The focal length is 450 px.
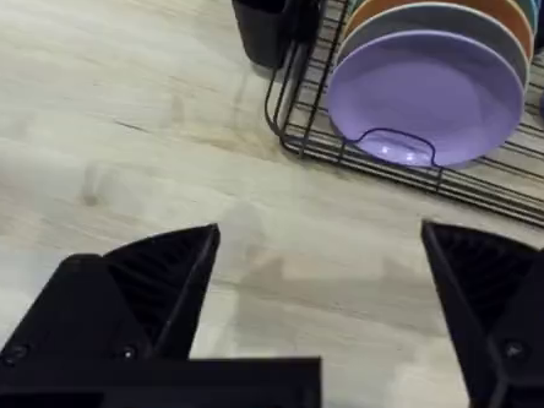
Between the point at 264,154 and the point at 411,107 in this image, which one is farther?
the point at 264,154

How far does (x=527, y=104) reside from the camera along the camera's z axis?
1.649ft

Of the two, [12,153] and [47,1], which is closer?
[12,153]

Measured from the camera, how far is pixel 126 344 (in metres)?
0.127

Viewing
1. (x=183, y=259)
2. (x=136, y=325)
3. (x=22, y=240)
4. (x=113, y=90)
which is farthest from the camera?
(x=113, y=90)

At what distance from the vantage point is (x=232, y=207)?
465 mm

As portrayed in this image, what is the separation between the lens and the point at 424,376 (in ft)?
1.434

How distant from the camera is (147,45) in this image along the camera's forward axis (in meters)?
0.498

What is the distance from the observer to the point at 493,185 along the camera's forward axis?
482mm

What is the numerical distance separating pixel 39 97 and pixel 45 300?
40.0 cm

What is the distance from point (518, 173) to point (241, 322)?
1.136ft

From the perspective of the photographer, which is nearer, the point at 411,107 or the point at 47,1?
the point at 411,107

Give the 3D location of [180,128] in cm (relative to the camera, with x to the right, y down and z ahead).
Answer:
(-9.5, -8.0, 48.0)

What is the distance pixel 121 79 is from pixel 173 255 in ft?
1.224

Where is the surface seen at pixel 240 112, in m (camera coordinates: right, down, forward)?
(-0.033, -0.099, 0.486)

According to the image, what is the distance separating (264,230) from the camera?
46.1 cm

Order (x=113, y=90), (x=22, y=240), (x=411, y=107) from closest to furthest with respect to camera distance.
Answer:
(x=411, y=107) → (x=22, y=240) → (x=113, y=90)

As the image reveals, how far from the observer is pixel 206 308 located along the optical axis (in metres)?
0.444

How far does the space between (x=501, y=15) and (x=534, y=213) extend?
239mm

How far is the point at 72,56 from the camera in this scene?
492 millimetres

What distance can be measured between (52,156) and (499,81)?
42.8 centimetres

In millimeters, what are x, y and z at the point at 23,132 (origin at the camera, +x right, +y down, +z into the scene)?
(-248, -72, 474)

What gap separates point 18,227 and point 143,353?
1.280ft
